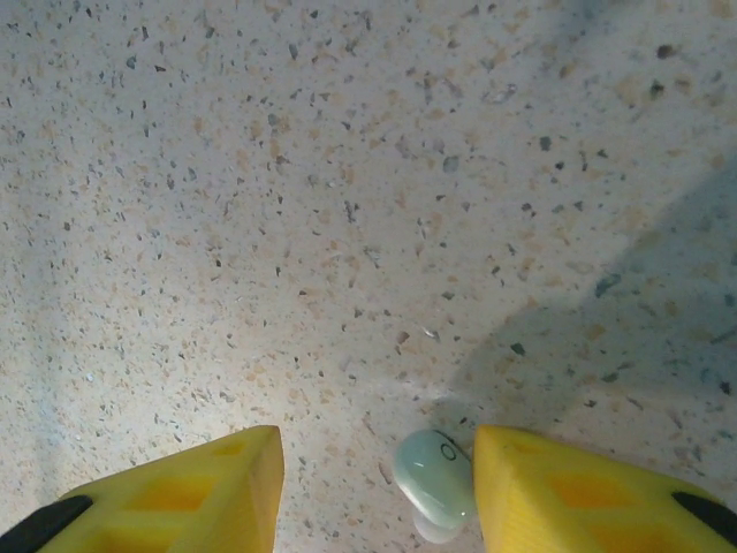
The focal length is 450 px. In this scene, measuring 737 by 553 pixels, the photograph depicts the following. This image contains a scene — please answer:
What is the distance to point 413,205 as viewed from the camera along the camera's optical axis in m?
0.095

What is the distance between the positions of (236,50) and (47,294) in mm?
140

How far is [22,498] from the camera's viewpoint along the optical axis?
0.259 metres

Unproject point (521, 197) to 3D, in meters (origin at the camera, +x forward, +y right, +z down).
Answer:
(0.084, 0.028, -0.016)

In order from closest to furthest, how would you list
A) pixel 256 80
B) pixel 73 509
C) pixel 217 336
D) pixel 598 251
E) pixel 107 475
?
1. pixel 73 509
2. pixel 598 251
3. pixel 256 80
4. pixel 217 336
5. pixel 107 475

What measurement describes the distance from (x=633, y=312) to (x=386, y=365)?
5.4 centimetres

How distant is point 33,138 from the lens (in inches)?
6.25

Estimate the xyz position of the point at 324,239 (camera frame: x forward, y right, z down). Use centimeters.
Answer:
(10.9, -1.1, -1.0)

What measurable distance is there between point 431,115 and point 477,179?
16mm

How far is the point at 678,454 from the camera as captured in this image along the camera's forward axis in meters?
0.082

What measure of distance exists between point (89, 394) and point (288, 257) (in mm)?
132

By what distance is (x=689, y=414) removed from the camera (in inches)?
3.13

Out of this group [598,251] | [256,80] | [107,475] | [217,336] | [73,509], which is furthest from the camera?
[107,475]

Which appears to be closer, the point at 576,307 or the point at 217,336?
the point at 576,307

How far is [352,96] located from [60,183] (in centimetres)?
12.3

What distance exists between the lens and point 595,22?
0.236ft

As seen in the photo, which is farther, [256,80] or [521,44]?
[256,80]

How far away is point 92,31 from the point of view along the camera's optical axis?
130 mm

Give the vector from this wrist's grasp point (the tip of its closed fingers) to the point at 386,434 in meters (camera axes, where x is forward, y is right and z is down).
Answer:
(0.022, 0.003, 0.005)

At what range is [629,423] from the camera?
85mm

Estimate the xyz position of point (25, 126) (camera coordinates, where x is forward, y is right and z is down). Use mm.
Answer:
(159, -123, -55)

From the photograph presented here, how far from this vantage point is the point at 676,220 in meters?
0.073

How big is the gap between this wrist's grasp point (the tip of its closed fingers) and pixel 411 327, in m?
0.027

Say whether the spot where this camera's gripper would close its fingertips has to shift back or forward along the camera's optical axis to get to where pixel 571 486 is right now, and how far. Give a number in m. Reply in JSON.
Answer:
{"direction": "back", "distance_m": 0.022}

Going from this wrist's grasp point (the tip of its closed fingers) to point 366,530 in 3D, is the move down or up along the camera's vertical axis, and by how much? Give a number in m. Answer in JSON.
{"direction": "down", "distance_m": 0.036}

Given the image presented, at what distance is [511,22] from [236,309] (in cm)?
9.8
